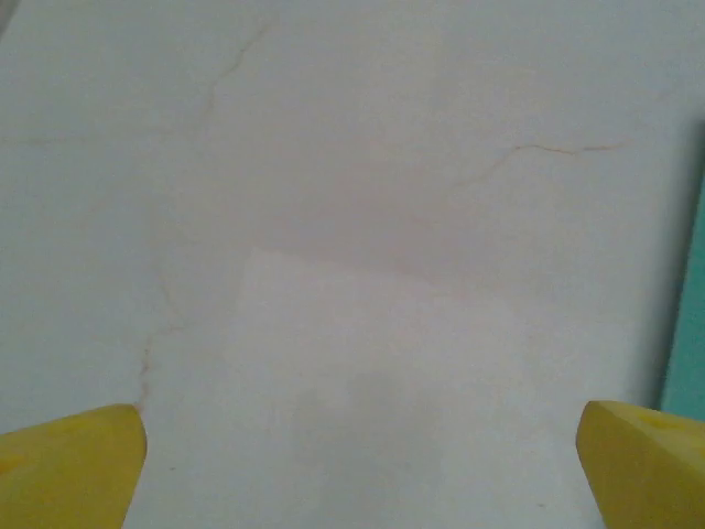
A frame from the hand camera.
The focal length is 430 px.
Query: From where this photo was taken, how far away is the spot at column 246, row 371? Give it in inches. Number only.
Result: 10.3
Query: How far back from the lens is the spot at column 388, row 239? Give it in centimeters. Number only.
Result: 27.9
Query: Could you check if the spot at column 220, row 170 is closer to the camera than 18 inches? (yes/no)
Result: Yes.
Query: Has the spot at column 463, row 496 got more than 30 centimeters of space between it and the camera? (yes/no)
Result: No.
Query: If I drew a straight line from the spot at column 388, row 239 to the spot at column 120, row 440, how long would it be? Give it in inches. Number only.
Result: 8.3
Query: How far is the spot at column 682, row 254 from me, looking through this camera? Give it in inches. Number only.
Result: 10.5
